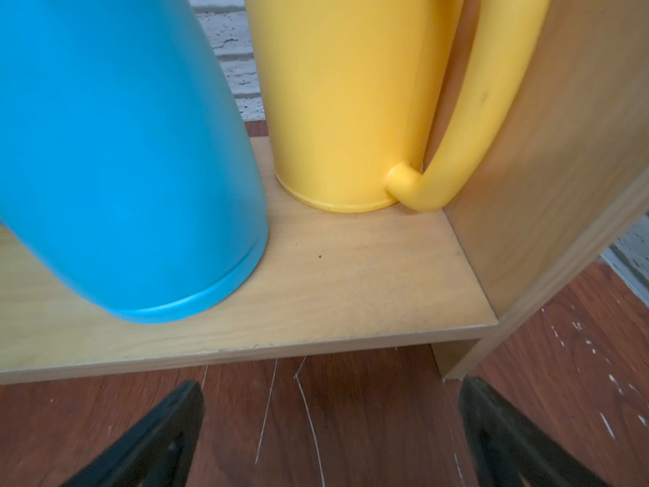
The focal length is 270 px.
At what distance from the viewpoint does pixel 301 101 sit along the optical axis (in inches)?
4.63

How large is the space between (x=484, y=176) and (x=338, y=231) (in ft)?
0.236

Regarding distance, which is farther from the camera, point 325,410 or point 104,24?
point 325,410

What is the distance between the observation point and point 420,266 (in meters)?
0.130

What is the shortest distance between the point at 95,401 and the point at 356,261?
18.7 cm

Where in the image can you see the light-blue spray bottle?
[126,169]

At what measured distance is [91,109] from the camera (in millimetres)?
68

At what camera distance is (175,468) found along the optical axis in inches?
3.27

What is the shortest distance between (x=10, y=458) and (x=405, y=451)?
8.81 inches

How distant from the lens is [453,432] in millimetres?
158

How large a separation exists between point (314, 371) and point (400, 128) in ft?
0.482

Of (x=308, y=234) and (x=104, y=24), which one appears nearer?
(x=104, y=24)

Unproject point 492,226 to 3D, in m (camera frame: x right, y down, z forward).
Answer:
(0.067, -0.006, 0.106)

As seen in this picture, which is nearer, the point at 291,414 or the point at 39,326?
the point at 39,326

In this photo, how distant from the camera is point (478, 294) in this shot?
118 mm

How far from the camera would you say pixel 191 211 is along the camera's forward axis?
0.308 feet

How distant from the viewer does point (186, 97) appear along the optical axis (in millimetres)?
82

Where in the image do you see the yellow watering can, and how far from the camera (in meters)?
[345,105], 0.113 meters

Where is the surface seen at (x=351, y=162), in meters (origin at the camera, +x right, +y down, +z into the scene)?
(0.013, -0.036, 0.131)
